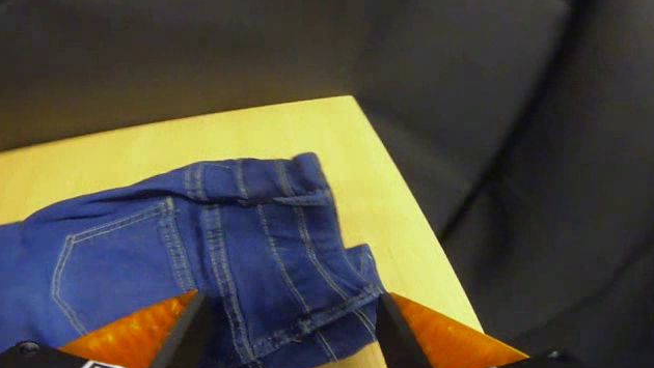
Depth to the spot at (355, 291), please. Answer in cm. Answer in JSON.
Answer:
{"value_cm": 19.0}
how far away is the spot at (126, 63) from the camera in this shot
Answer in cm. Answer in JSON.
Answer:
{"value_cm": 30.2}
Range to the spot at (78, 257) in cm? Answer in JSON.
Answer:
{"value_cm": 18.4}
